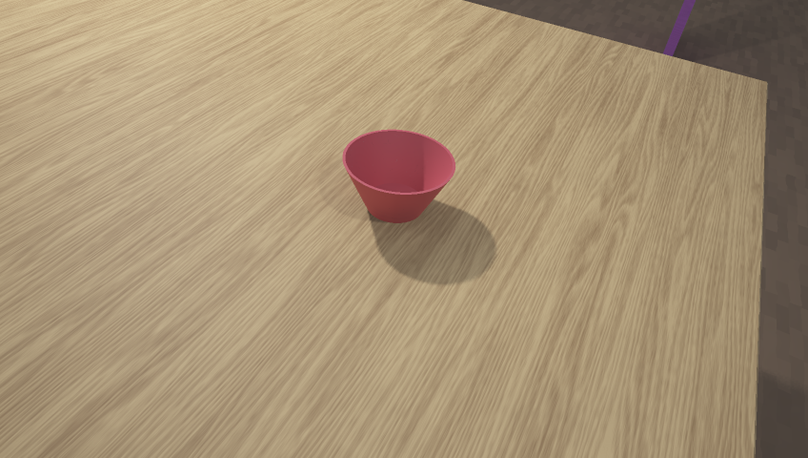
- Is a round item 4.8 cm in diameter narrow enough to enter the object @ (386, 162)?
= Yes
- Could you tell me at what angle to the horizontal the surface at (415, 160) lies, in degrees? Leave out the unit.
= 65
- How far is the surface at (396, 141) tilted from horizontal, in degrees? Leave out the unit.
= 66
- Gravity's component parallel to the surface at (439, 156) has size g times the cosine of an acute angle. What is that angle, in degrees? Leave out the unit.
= 24
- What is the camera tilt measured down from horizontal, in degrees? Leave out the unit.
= 41
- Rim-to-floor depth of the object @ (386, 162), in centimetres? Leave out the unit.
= 4.9
